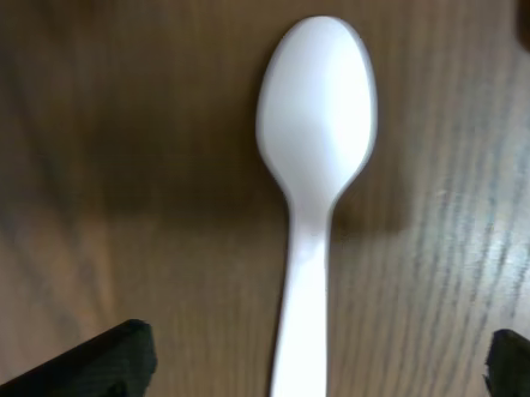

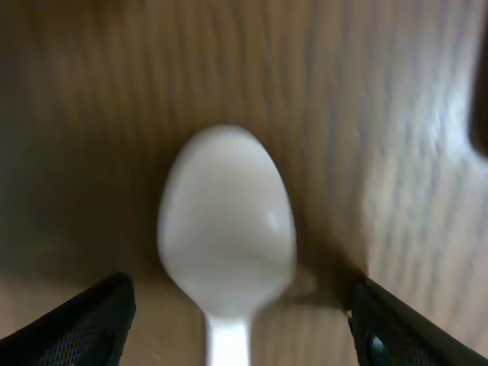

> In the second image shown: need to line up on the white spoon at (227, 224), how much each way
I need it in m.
The move is 0.003 m to the left and 0.027 m up.
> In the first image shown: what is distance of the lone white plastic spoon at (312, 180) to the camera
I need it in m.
0.127 m.
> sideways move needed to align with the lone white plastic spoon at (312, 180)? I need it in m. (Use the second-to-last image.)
Maybe 0.002 m to the left.
